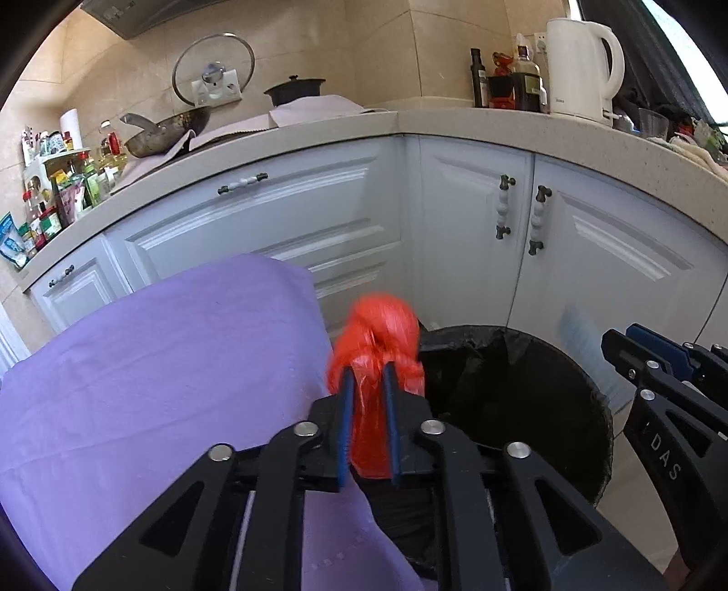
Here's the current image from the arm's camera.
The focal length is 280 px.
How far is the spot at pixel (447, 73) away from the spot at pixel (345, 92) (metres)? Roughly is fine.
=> 0.53 metres
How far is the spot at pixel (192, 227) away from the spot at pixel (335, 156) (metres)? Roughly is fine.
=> 0.38 metres
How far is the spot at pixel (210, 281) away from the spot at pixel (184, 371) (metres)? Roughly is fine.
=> 0.16 metres
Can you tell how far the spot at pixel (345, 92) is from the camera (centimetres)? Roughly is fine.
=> 94 centimetres
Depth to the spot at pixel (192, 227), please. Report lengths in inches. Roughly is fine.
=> 21 inches
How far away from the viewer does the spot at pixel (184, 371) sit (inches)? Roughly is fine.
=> 8 inches
